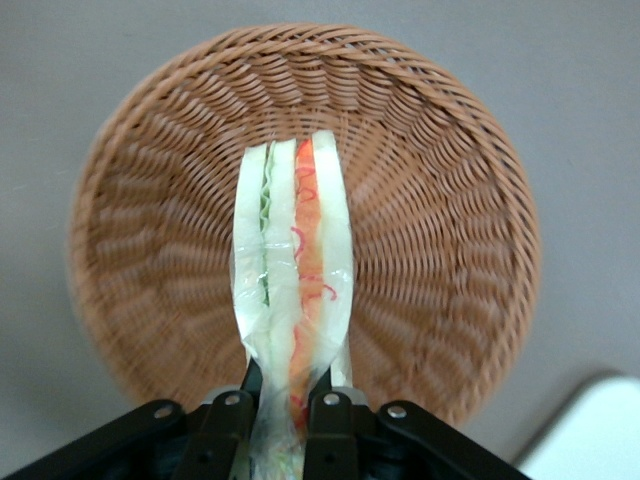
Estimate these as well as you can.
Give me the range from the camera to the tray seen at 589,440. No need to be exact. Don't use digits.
thirteen inches
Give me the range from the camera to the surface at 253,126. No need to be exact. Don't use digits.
ten inches
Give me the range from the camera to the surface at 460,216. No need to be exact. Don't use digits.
ten inches
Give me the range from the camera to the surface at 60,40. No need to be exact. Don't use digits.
eleven inches
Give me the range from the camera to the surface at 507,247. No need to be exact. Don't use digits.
nine inches
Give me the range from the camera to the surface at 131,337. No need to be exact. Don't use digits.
eleven inches
